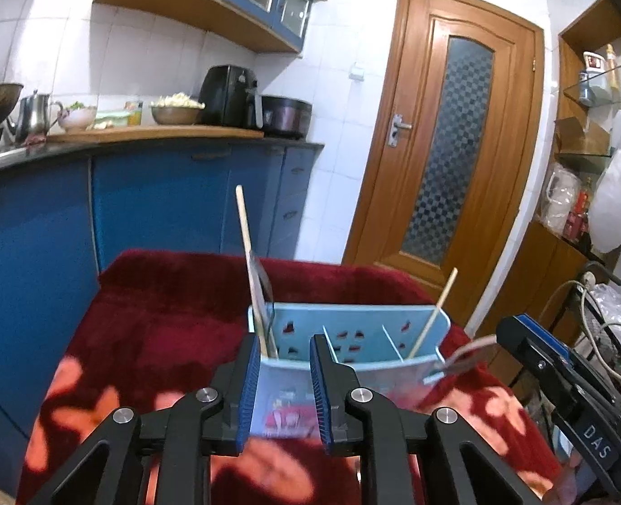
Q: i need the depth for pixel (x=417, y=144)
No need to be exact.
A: It's roughly 130cm from the lens.
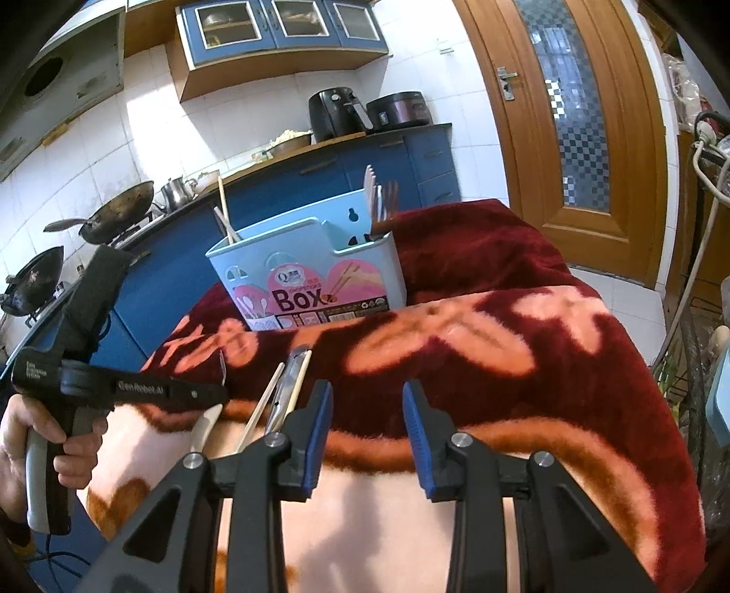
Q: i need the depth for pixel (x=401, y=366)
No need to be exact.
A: It's roughly 20cm from the lens.
